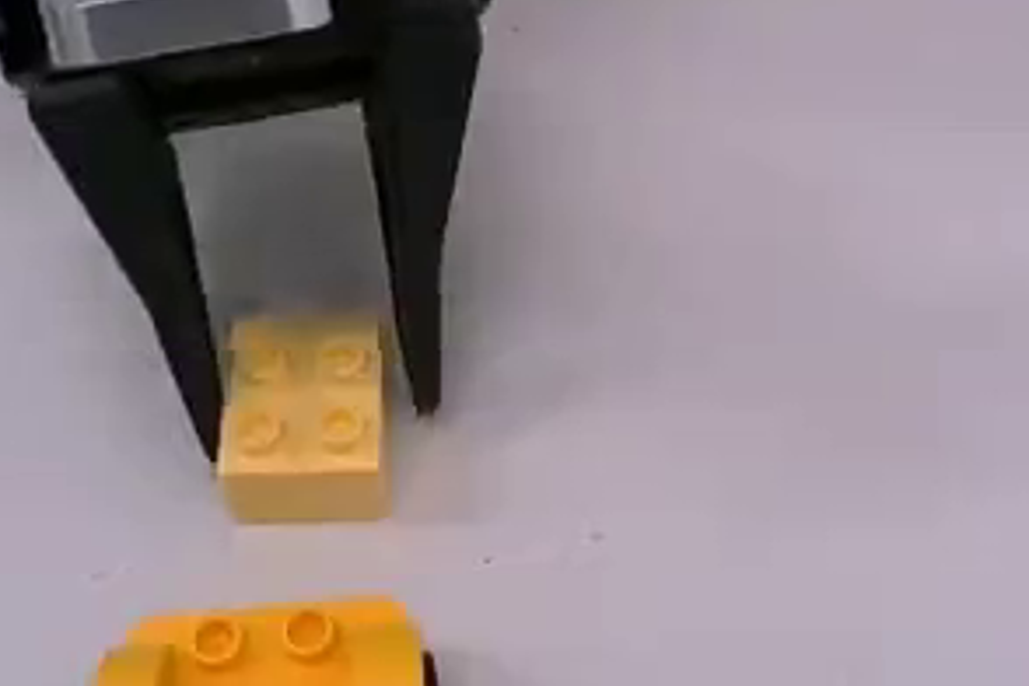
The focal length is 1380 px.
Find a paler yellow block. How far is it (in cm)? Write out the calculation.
Pixel: (306, 404)
Opposite edges: (302, 323), (302, 519)
Span in the image = 519 - 323 = 196 px
Actual span ~ 4.0 cm
Distance from the camera = focal length * actual span / span in the image = 1380 * 4.0 / 196 = 28.2 cm
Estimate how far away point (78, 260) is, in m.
0.328
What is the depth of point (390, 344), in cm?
30.5
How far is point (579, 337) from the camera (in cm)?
30.6
